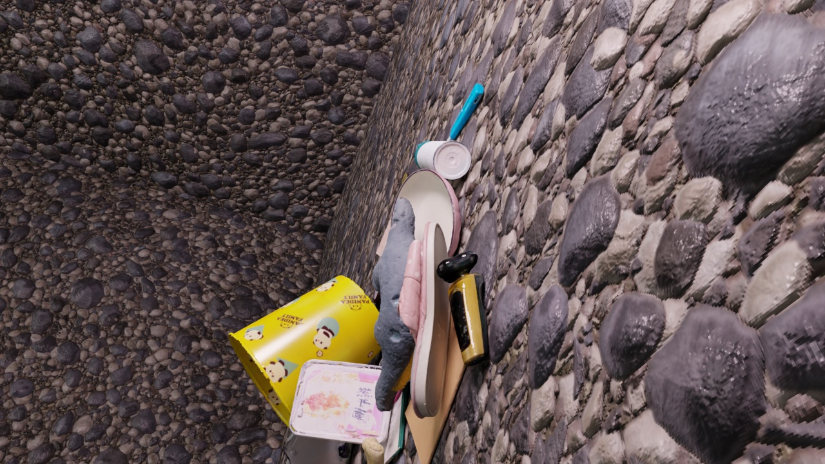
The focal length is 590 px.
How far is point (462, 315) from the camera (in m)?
0.725
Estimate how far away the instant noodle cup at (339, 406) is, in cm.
105.3
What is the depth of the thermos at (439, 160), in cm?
111.9
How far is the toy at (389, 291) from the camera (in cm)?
94.5
